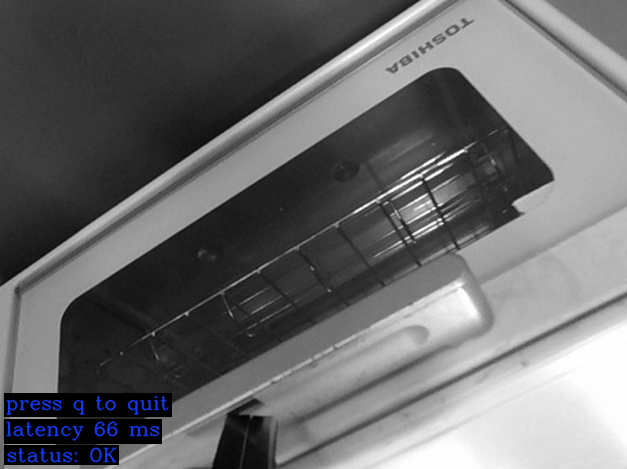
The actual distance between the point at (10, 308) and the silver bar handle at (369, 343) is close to 23.0 centimeters.
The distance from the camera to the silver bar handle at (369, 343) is 14.7 centimeters.
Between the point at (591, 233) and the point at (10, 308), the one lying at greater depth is the point at (10, 308).
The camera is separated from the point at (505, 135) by 19.9 centimeters.
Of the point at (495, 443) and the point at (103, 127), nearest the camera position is the point at (495, 443).
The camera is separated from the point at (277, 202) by 24.6 centimeters.
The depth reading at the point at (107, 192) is 31.8 centimeters.
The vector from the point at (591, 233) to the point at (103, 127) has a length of 23.9 centimeters.
